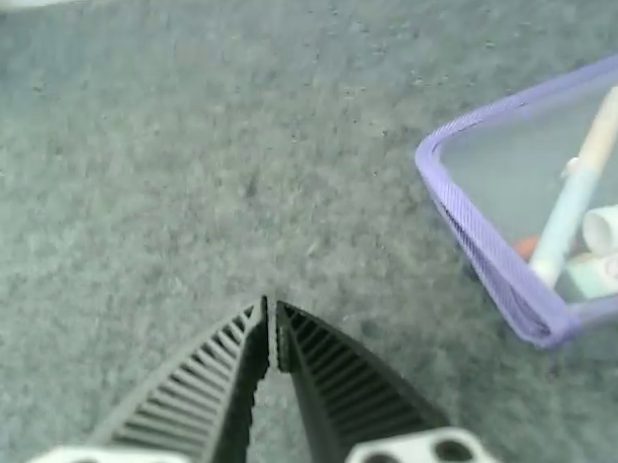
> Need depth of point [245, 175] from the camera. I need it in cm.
25.7cm
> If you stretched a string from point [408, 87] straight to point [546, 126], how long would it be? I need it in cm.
8.3cm
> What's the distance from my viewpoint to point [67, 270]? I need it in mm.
231mm
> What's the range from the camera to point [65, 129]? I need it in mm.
296mm
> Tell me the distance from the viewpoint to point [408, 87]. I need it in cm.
28.8cm
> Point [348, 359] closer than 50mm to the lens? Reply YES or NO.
NO
